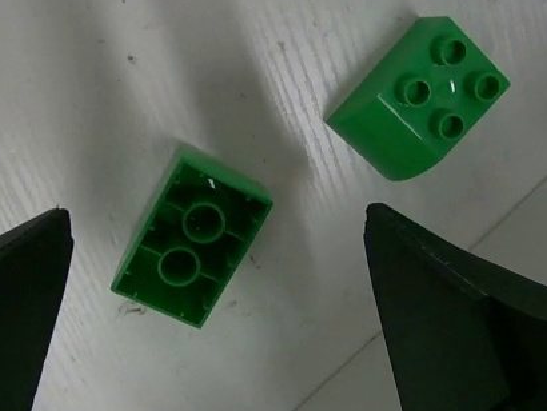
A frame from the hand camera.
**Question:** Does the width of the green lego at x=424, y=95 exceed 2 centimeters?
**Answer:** yes

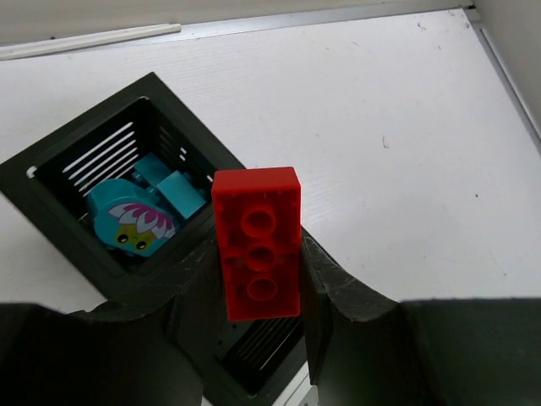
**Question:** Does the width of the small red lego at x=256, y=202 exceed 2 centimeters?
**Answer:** yes

